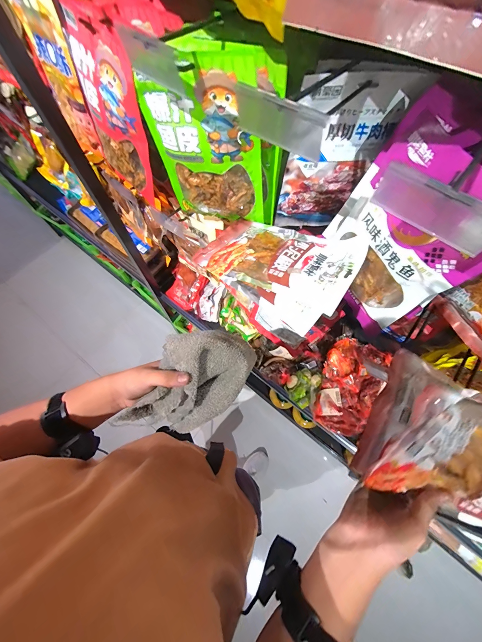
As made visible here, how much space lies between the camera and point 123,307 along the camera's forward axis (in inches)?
93.00

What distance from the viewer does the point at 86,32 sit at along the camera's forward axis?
1.218ft

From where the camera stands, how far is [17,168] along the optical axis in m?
1.545

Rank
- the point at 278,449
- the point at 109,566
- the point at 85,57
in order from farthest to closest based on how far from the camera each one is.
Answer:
the point at 278,449 → the point at 85,57 → the point at 109,566

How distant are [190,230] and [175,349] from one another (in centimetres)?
42.8

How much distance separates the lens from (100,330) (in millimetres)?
2352

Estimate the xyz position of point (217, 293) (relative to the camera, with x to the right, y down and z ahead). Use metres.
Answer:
(-0.094, -0.108, 1.027)

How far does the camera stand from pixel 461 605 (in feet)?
5.278

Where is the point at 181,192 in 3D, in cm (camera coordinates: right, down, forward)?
(-12.1, -26.4, 52.6)

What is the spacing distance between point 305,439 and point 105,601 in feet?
4.319

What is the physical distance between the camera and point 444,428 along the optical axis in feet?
0.847

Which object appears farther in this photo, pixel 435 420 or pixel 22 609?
pixel 435 420

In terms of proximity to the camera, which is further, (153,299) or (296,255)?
(153,299)

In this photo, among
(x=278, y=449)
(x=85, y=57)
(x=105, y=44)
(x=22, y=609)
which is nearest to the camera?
(x=22, y=609)

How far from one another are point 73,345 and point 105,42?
7.840 feet

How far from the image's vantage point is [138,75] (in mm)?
355

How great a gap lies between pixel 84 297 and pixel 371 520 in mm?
2576

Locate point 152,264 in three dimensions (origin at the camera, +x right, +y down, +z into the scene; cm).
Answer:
(-35.3, -22.5, 102.4)

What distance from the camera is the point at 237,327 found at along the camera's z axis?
0.946 m

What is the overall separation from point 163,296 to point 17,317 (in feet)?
5.683

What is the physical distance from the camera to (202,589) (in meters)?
0.237

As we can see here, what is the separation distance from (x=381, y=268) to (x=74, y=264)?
98.78 inches

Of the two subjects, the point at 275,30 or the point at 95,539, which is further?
the point at 275,30
